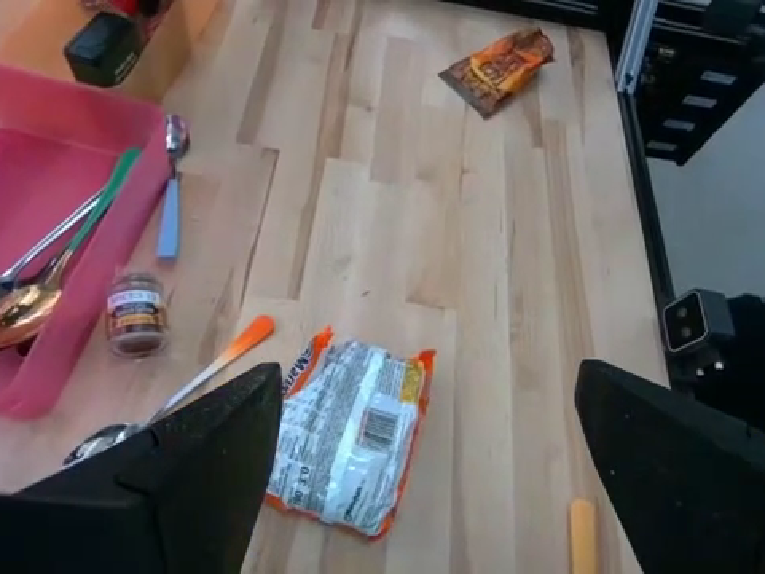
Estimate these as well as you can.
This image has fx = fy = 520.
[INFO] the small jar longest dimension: 2.4 inches
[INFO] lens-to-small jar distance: 14.0 inches
